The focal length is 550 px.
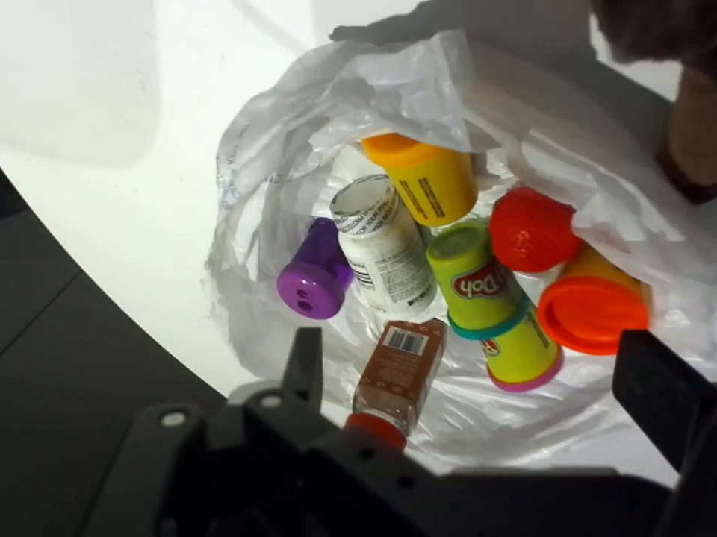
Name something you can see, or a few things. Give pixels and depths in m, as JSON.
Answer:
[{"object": "orange-lidded tub", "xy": [592, 313], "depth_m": 0.265}, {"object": "red-lidded brown jar", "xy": [402, 366], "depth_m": 0.375}, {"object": "pink lid", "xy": [526, 385], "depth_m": 0.338}, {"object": "green tub", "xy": [477, 291], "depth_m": 0.300}, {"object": "white bottle", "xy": [385, 253], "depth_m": 0.309}, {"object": "yellow tub", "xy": [428, 183], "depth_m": 0.257}]

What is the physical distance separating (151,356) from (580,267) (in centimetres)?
232.1

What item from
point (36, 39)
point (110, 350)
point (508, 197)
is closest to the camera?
point (508, 197)

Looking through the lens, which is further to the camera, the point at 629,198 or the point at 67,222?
the point at 67,222

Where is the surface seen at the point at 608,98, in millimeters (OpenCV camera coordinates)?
(109, -74, 239)

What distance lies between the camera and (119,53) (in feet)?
1.120

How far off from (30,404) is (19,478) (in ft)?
0.840

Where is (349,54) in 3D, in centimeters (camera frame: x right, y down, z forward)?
(-0.4, -9.2, 23.7)

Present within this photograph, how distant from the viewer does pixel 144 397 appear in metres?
2.250

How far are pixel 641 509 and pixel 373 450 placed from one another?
4.3cm

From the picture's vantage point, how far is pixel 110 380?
2.207 meters

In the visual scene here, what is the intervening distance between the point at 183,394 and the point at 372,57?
2361mm

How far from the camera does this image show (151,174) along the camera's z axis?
423 millimetres

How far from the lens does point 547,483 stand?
0.304 feet

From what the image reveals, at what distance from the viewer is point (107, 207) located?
1.601 feet

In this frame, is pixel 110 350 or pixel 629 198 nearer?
pixel 629 198

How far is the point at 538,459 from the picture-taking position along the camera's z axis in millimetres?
347

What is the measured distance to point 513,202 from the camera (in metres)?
0.265
